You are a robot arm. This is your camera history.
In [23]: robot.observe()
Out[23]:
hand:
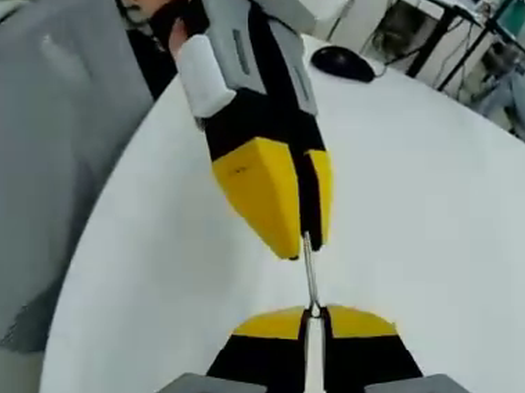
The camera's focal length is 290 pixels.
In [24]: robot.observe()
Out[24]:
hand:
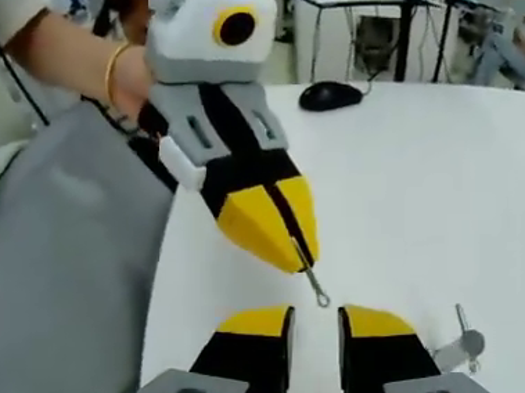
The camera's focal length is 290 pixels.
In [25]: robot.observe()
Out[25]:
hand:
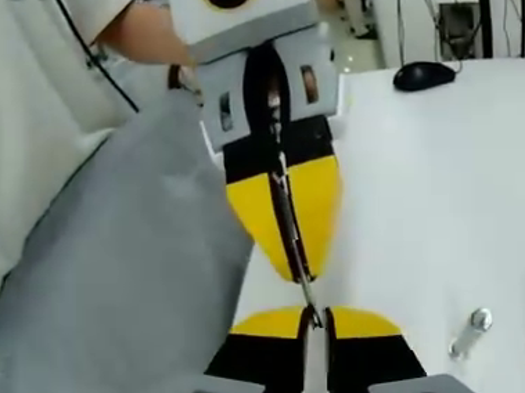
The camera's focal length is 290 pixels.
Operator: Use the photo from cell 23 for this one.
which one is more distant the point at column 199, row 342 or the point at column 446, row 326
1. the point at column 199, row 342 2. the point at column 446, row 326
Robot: 2. the point at column 446, row 326
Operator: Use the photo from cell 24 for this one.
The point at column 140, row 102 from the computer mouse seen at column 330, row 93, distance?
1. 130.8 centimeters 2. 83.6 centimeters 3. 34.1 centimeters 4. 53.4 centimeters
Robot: 3. 34.1 centimeters
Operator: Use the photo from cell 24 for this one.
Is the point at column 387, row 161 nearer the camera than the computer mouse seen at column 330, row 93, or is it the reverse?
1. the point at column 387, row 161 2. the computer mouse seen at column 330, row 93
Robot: 1. the point at column 387, row 161
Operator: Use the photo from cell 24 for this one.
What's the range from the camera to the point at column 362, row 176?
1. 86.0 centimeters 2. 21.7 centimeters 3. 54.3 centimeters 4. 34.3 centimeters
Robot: 4. 34.3 centimeters
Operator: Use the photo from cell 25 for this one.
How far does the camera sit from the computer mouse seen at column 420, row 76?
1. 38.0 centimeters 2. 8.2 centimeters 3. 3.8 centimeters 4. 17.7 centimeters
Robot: 1. 38.0 centimeters
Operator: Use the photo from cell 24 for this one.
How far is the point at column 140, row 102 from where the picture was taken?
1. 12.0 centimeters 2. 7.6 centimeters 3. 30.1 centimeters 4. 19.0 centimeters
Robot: 4. 19.0 centimeters
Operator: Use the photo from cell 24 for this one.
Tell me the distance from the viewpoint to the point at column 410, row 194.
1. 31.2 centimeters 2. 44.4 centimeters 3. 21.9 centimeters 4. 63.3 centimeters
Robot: 1. 31.2 centimeters
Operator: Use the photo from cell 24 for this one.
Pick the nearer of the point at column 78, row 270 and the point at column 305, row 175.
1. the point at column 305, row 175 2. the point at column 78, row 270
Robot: 2. the point at column 78, row 270
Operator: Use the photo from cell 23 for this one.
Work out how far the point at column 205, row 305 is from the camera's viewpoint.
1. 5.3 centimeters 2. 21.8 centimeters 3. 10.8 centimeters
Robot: 2. 21.8 centimeters
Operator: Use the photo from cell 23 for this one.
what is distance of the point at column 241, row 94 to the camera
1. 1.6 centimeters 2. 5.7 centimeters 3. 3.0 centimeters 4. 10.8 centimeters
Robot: 4. 10.8 centimeters
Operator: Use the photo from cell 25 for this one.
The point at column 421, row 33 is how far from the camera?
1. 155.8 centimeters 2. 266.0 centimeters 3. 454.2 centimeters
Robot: 1. 155.8 centimeters
